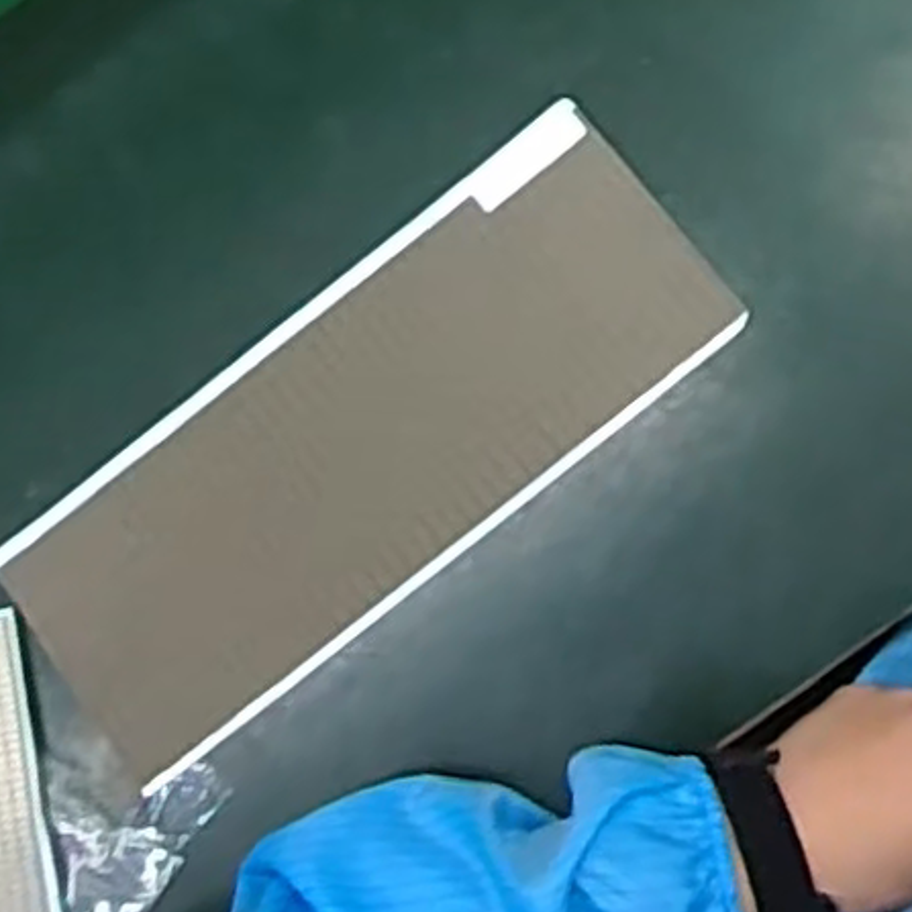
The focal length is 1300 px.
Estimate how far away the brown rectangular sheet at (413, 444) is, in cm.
48.8
